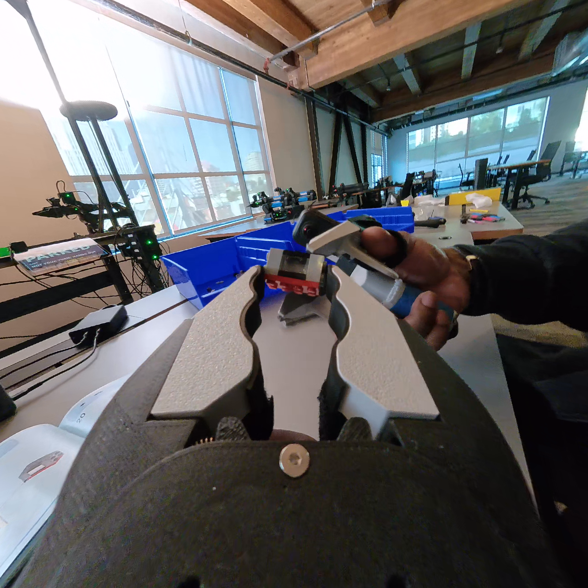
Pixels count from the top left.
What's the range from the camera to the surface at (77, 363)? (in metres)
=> Roughly 0.39 m from the viewpoint.
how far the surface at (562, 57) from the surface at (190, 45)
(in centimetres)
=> Somewhere around 641 cm.
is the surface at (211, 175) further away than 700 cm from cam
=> no
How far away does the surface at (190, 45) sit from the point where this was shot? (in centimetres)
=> Depth: 299 cm.
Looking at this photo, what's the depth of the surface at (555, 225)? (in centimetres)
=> Roughly 307 cm from the viewpoint.
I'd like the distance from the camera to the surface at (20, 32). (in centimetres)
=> I'd say 183 cm.
